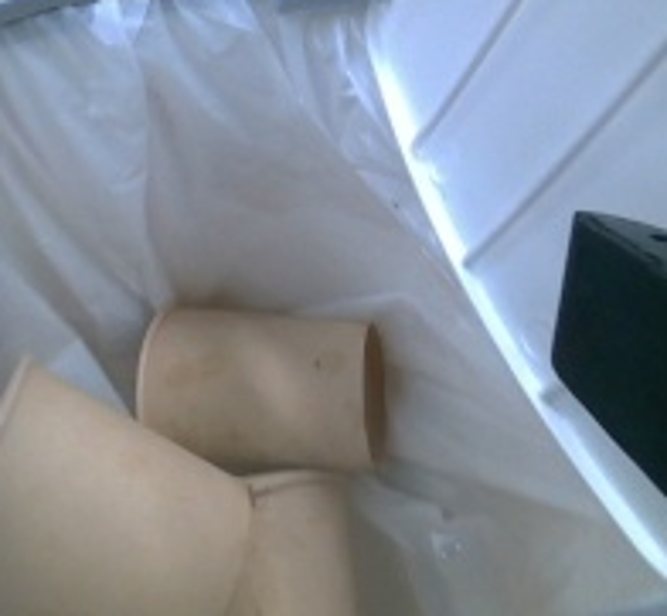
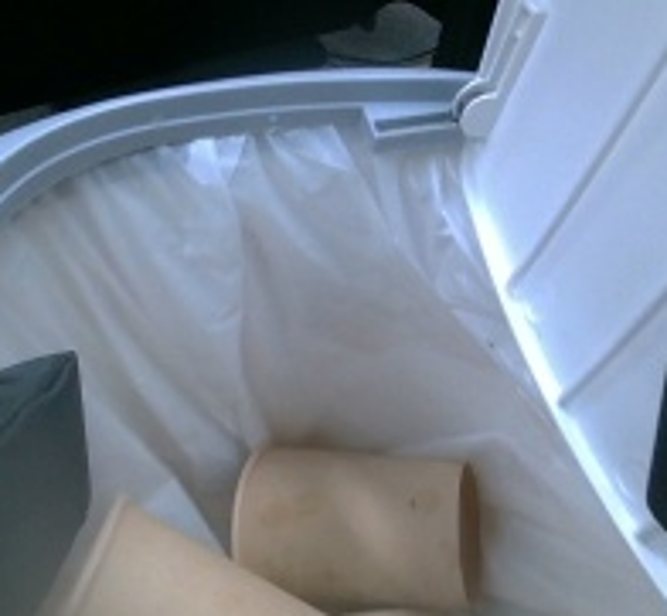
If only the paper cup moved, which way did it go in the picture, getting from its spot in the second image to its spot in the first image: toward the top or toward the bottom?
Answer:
toward the top
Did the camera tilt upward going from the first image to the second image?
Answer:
yes
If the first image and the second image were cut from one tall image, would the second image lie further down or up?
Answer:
up
